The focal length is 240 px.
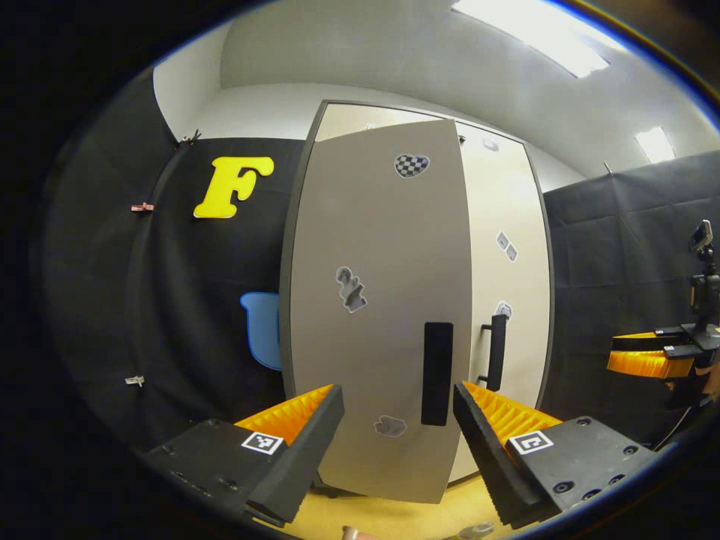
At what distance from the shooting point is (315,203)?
35.7 centimetres

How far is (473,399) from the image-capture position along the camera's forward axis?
10.3cm

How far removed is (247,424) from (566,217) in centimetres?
148.2

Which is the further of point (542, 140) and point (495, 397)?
point (542, 140)

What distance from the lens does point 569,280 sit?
86.6 cm

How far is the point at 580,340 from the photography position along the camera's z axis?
72.7 centimetres

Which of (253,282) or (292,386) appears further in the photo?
(253,282)

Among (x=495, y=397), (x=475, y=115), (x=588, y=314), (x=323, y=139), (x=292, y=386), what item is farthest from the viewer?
(x=475, y=115)

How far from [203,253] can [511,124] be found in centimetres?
226.3

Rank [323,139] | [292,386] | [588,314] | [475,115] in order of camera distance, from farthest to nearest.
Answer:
[475,115], [588,314], [323,139], [292,386]

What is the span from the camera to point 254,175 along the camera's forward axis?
0.854 metres

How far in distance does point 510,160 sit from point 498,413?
605mm

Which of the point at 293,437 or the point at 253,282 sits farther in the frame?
the point at 253,282

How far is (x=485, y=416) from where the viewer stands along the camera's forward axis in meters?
0.083

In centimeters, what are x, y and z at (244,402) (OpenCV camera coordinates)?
(-48.6, 57.8, 73.3)

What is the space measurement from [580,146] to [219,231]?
2826 millimetres

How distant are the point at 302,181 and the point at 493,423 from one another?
0.431 meters

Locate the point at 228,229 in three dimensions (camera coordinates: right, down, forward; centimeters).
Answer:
(-49.9, -17.1, 79.3)

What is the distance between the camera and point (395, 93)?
120.5cm

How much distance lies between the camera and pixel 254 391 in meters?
0.761

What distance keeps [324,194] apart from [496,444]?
0.374m

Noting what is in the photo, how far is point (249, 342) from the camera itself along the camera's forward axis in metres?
0.788

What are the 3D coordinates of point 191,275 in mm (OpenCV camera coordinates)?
(-617, 20, 714)
